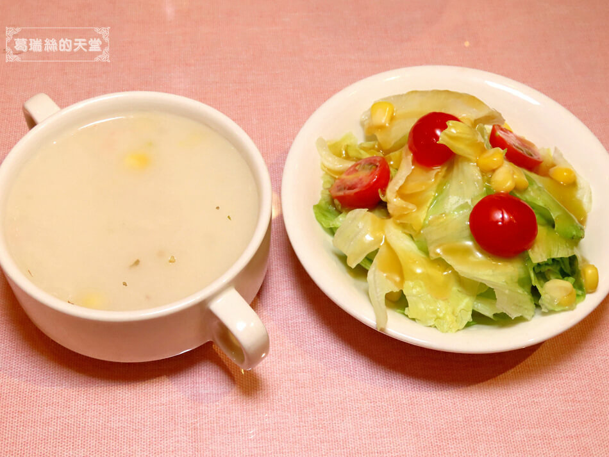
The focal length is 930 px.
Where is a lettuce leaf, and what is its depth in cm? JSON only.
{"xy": [425, 106], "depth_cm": 41.1}
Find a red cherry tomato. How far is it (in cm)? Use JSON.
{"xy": [503, 225], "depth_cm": 35.9}
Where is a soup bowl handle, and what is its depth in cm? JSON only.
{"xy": [237, 329], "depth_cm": 32.0}
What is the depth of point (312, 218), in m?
0.39
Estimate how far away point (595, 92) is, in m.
0.47
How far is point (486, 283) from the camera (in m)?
0.37
